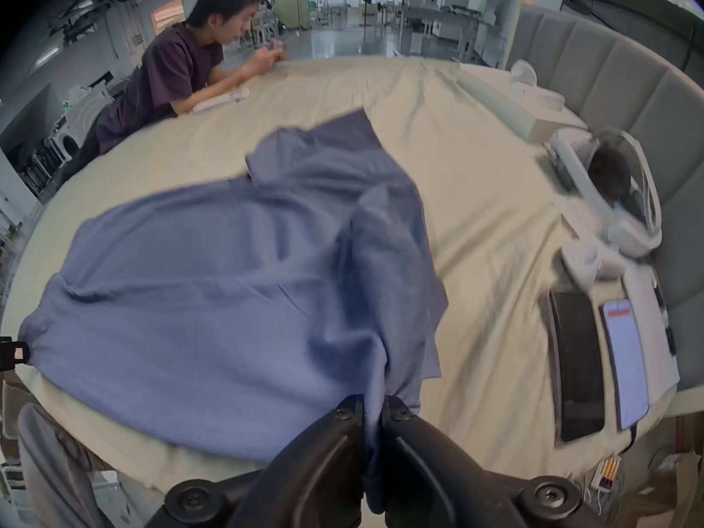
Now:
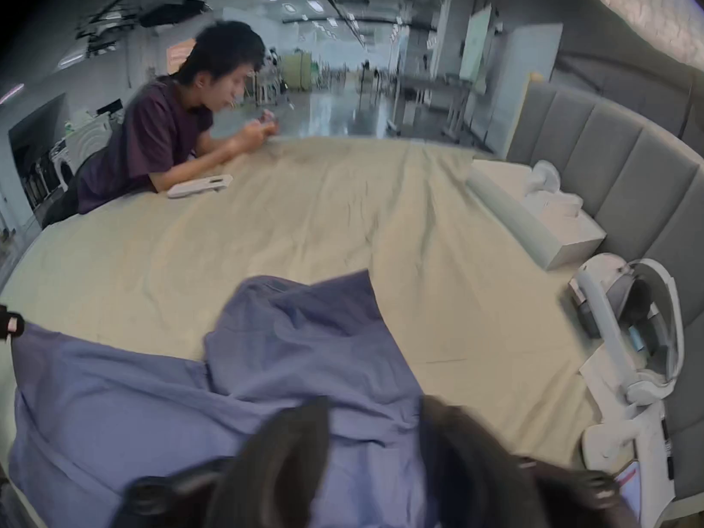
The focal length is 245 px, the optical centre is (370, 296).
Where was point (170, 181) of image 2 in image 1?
[191, 104]
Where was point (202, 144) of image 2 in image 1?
[214, 76]
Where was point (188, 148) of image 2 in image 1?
[204, 79]
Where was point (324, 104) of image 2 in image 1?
[326, 40]
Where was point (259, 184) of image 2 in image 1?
[275, 91]
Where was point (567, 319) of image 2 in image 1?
[545, 174]
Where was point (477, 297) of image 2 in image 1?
[457, 143]
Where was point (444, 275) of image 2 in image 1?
[428, 130]
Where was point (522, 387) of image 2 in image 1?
[496, 198]
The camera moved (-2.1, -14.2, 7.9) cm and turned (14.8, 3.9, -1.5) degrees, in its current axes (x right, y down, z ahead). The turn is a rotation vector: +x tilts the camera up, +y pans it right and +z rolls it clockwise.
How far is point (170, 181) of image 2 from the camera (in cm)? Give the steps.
Match in image 1: (191, 104)
Lens distortion: too large to triangulate
Estimated depth: about 44.3 cm
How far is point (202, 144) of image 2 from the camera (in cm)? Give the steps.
Match in image 1: (214, 76)
Lens distortion: too large to triangulate
Estimated depth: about 57.4 cm
